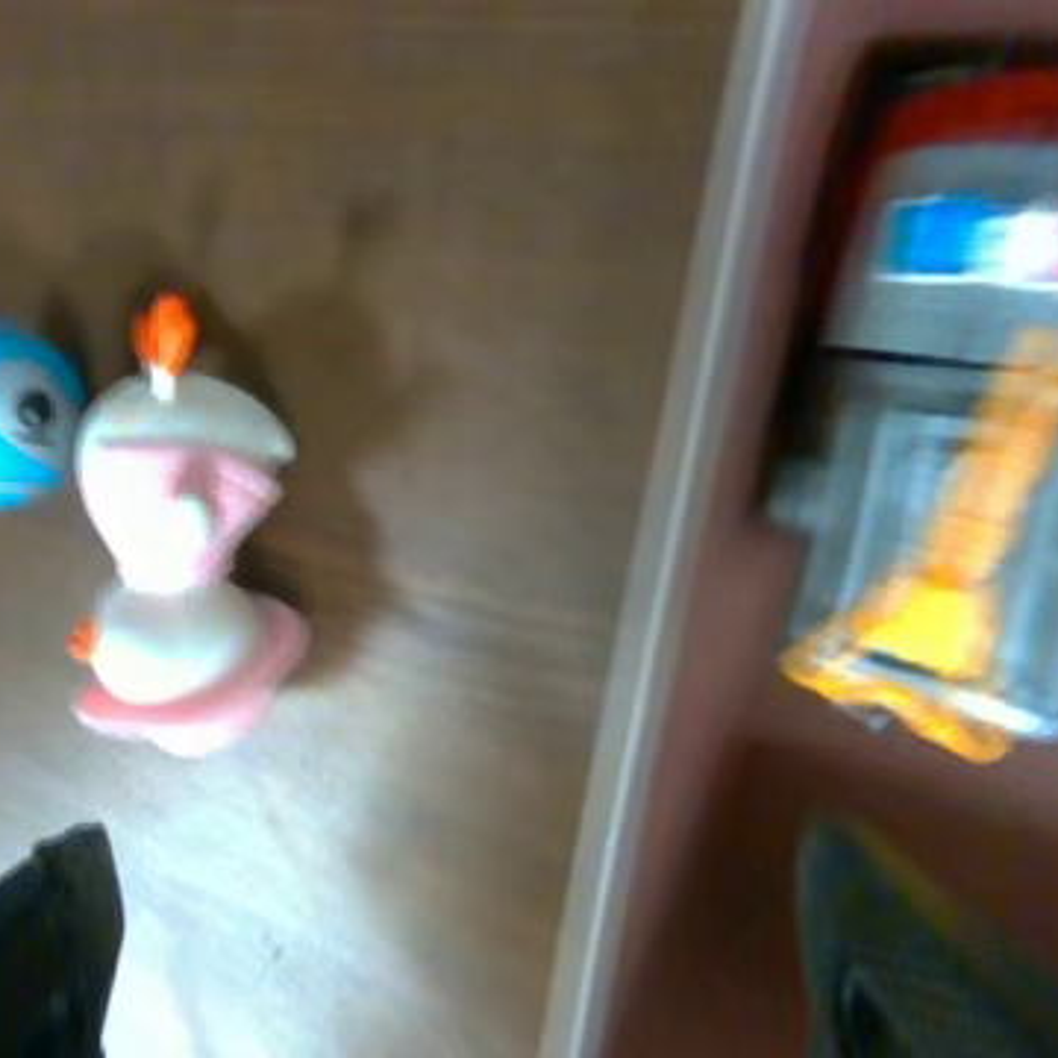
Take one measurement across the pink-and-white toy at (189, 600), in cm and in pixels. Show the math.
Actual size ≈ 13.2 cm
Opposite edges: (187, 756), (194, 324)
Size in the image = √((194 − 187)² + (756 − 324)²) = 432 px
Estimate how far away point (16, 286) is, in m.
0.340
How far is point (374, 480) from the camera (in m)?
0.271
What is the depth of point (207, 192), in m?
0.288
